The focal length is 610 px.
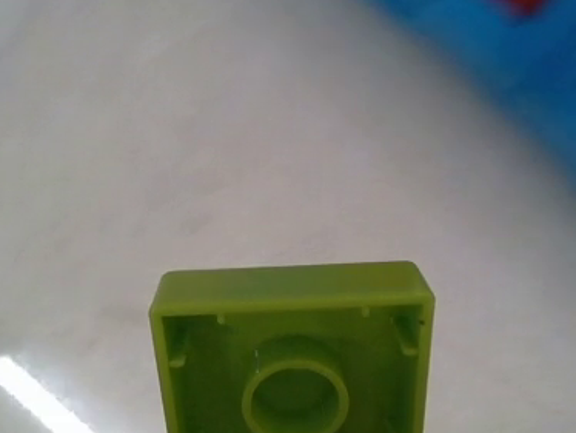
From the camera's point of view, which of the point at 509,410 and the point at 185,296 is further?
the point at 509,410

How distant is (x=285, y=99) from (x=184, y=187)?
56 millimetres

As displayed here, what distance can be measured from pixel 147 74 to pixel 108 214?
0.06 m

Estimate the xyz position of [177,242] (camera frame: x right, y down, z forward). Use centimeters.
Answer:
(-4.6, 1.1, 25.6)

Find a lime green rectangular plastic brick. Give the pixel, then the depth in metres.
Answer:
[293, 401], 0.076 metres

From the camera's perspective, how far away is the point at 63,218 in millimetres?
257

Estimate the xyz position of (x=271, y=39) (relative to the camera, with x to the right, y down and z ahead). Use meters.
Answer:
(-0.007, -0.074, 0.259)

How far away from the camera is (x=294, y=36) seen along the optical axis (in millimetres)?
259

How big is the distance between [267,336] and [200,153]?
19.1 cm

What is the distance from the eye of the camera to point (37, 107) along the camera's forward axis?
26.0 centimetres

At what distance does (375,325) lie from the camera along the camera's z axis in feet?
0.24

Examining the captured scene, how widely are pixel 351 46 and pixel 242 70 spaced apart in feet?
0.15

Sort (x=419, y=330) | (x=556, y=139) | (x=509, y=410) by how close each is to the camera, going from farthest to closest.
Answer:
(x=509, y=410) → (x=556, y=139) → (x=419, y=330)

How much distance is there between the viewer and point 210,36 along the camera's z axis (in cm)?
26.0

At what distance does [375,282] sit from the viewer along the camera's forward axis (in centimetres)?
7.3

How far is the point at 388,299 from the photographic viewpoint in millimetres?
70

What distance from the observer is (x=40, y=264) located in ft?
0.84

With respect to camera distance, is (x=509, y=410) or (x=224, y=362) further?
(x=509, y=410)
